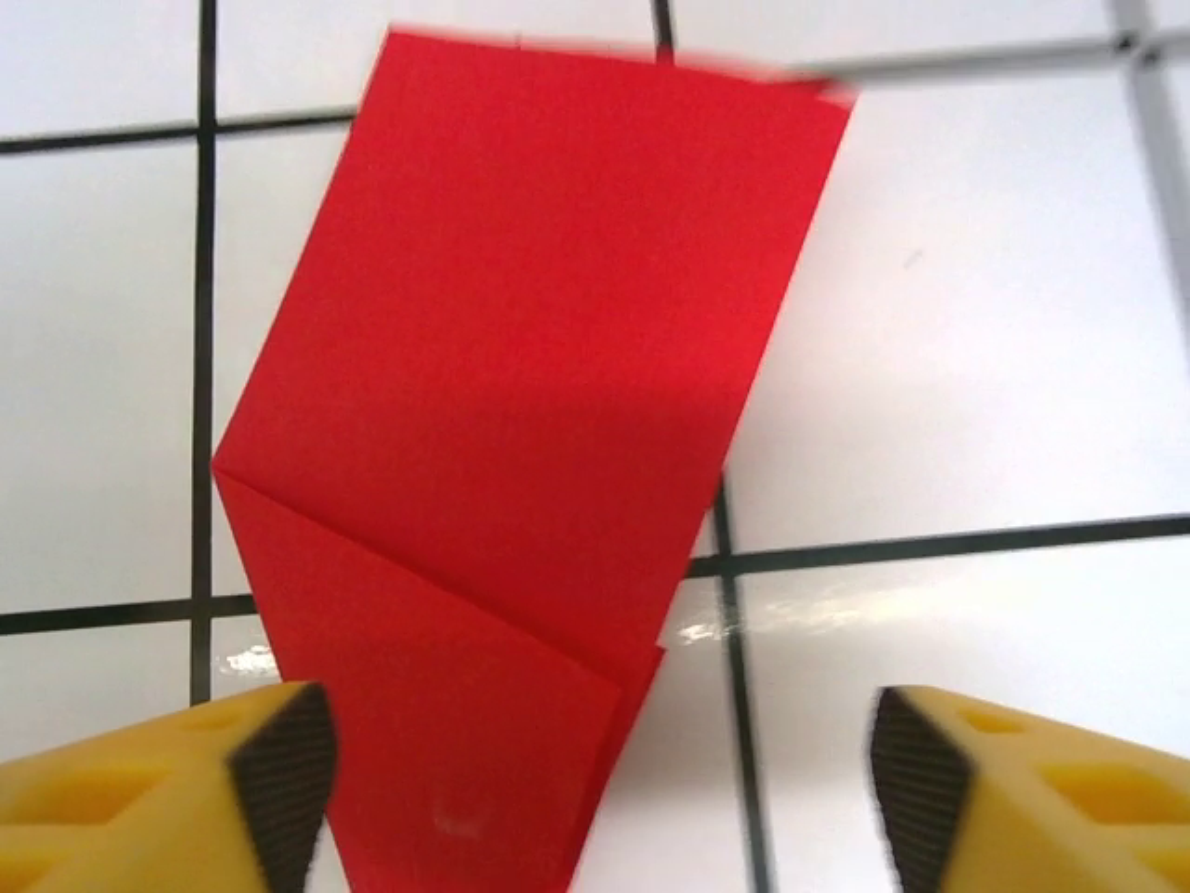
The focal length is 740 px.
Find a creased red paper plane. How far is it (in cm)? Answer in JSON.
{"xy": [469, 460], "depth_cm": 13.8}
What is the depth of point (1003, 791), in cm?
6.5
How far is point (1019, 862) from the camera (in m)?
0.062
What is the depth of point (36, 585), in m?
0.141
